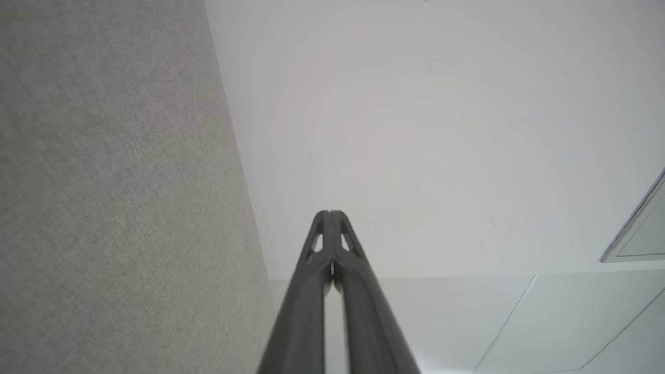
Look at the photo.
Query: The spot at (69,190) — depth? (Unit: mm)
Result: ~133 mm
Query: Can you estimate how far the spot at (112,38) is from the spot at (159,236)? (Unit: mm)
Result: ~146 mm
Query: In this picture, how far from the camera is the spot at (136,254)? (Unit: mm)
Result: ~178 mm
Query: Determine whether the spot at (147,317) is located at a distance greater than 140 mm from the camera.
Result: yes
Query: From this vantage point, how far off is the spot at (161,307)? (Unit: mm)
Result: ~201 mm
Query: Between the spot at (136,254) and the spot at (143,19), how far is it? (Unit: mm)
Result: ~178 mm
Query: How far is the spot at (143,19) from me, looking through this camera? (Unit: mm)
Result: ~190 mm
Query: Distance between the spot at (161,307) and the spot at (69,190) please
(Unit: mm)
Result: ~119 mm
